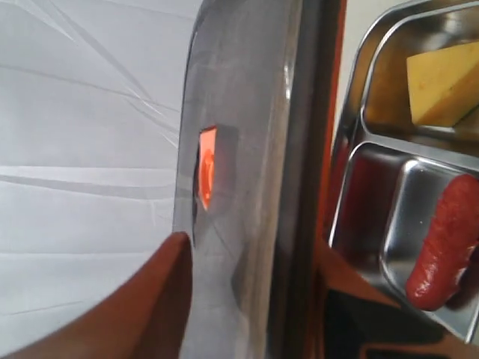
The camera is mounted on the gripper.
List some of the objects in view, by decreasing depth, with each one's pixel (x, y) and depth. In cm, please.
- metal compartment tray: [394, 173]; 31.5 cm
- yellow cheese block: [443, 84]; 24.7 cm
- red sausage: [453, 235]; 23.4 cm

